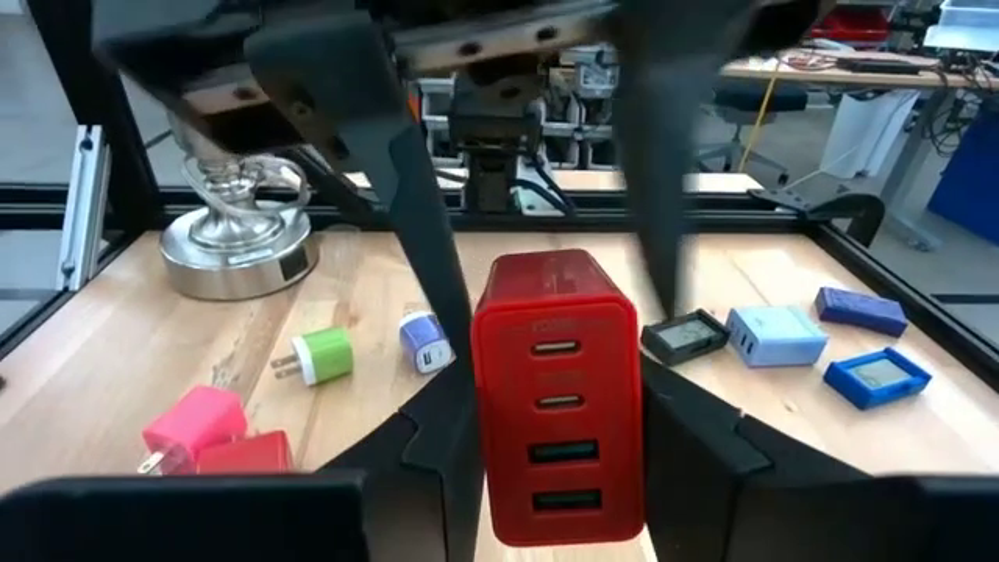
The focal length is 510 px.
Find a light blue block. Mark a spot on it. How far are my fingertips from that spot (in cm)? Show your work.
Where the fingertips would meet: pixel (550, 368), depth ≈ 10.9 cm
Light blue block: pixel (778, 341), depth ≈ 35.8 cm
Ahead = object depth - fingertip depth = 35.8 - 10.9 = 24.9 cm
Right of the fingertips ≈ 18.7 cm
Down from the fingertips ≈ 2.3 cm
Total distance = sqrt(ahead^2 + right^2 + down^2) = sqrt(24.9^2 + 18.7^2 + 2.3^2) = 31.2 cm
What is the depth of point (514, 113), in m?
0.493
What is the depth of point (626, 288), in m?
0.450
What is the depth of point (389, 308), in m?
0.408
